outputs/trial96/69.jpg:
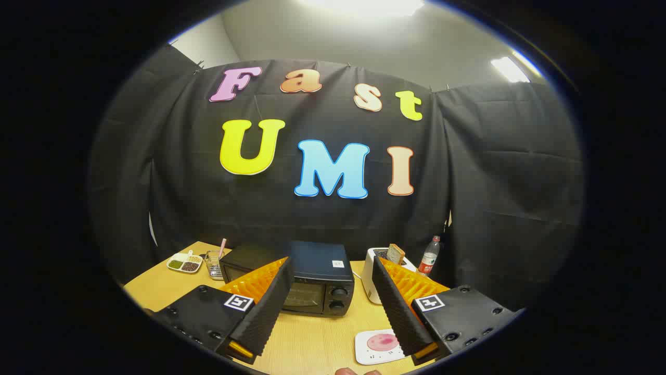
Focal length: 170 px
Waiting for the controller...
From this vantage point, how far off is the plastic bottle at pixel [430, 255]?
0.562 metres

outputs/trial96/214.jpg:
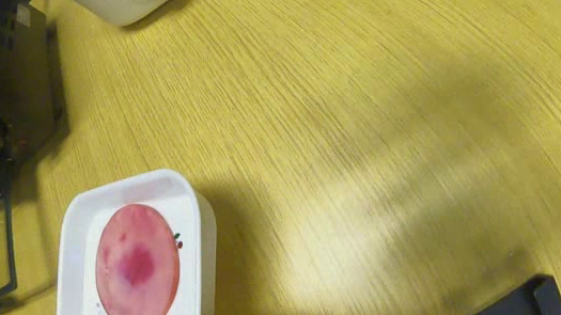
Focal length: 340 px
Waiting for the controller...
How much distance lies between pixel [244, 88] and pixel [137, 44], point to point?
0.145 metres

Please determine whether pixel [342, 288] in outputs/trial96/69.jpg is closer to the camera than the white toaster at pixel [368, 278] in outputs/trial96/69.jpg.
yes

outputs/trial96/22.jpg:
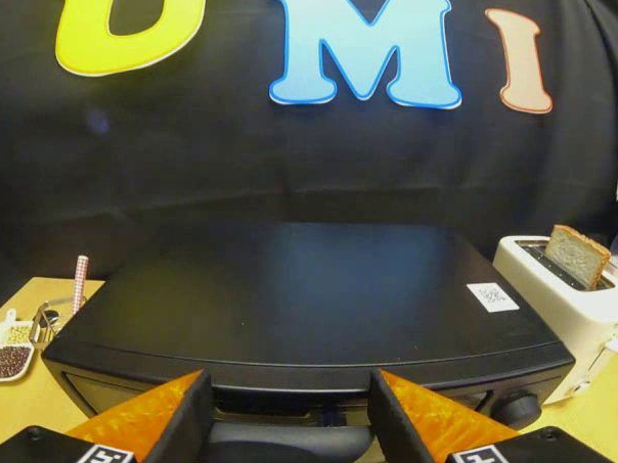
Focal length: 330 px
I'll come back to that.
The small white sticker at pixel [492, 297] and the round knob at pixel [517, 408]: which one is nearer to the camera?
the round knob

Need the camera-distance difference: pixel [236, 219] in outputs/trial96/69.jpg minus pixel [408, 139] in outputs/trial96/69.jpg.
-0.230 metres

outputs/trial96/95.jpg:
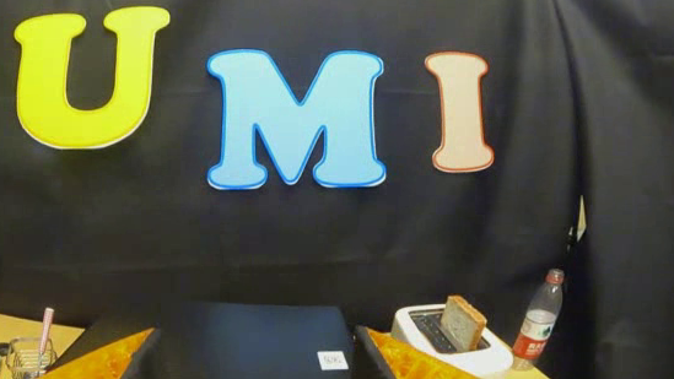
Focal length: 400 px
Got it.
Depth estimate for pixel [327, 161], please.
0.762 metres

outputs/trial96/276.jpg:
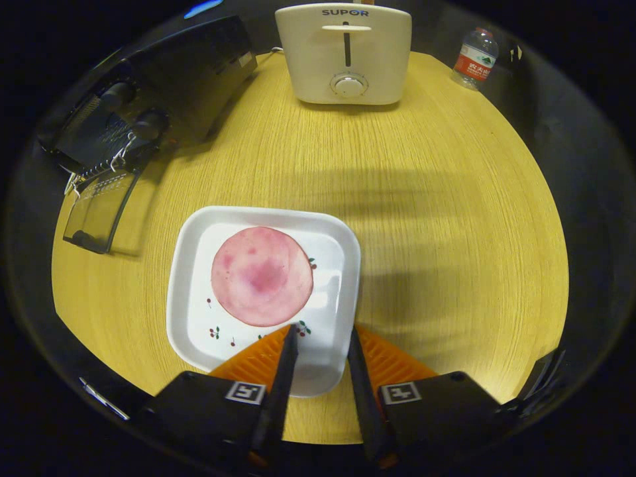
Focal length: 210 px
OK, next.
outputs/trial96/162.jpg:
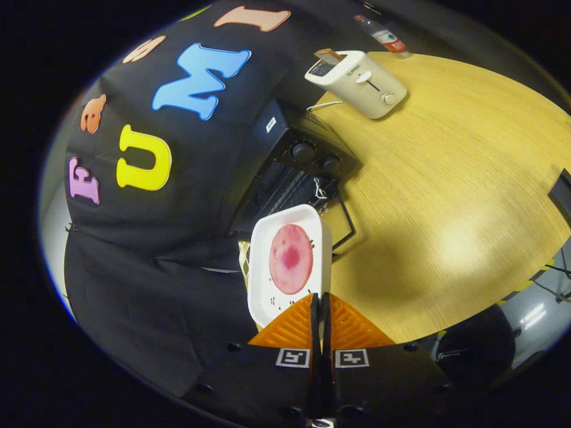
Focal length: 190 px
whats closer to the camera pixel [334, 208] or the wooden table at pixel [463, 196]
the wooden table at pixel [463, 196]

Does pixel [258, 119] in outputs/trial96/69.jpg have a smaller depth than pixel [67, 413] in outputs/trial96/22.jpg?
no

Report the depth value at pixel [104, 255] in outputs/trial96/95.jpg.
0.630 metres

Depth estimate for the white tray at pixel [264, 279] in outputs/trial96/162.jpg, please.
0.225 metres

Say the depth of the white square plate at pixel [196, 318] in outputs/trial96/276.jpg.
0.148 metres

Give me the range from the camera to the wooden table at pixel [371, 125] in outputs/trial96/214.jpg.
0.184 metres

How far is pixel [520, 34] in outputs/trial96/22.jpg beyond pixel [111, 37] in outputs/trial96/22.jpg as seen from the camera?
0.128 metres

